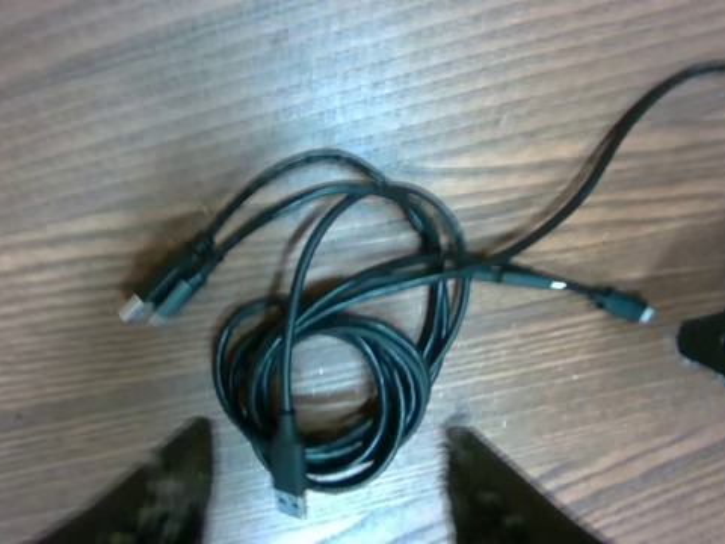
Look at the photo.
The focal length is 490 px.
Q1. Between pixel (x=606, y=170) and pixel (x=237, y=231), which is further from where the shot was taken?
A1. pixel (x=606, y=170)

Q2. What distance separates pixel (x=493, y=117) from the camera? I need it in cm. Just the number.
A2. 22

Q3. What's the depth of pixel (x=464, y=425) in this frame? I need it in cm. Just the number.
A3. 24

